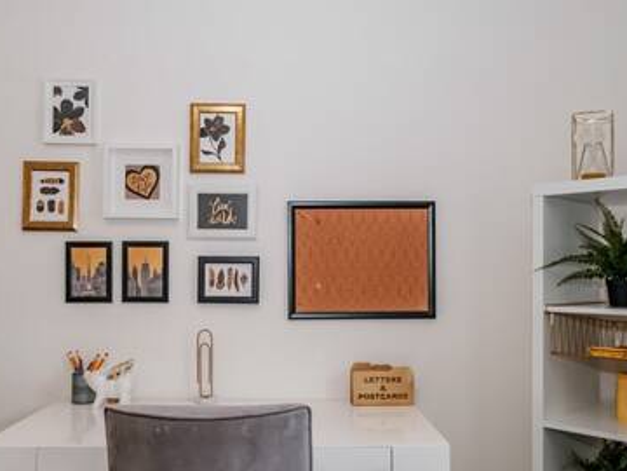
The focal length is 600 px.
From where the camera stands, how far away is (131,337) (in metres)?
2.27

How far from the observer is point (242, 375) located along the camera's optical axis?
2.26m

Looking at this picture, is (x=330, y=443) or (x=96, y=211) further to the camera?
(x=96, y=211)

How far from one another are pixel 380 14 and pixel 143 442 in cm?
174

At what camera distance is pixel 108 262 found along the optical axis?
2.27 meters

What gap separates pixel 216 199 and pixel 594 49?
154 cm

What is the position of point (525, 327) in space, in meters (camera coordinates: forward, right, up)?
(2.28, 0.81, -0.35)

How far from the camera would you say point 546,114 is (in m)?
2.29

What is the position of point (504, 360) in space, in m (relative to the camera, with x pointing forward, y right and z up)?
(2.27, 0.73, -0.48)

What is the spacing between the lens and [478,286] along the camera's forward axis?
89.5 inches

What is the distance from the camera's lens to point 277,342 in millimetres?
2269

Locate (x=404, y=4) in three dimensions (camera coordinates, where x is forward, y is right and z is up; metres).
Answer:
(2.31, 0.35, 0.88)

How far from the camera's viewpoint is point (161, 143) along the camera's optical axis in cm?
229

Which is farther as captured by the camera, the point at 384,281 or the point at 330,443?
the point at 384,281

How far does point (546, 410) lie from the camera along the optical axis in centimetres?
199

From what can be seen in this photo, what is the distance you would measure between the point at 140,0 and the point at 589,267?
75.8 inches

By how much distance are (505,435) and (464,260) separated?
26.8 inches

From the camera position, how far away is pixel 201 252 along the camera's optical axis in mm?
2283

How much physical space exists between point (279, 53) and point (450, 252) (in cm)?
99

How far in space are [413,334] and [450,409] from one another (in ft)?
1.04
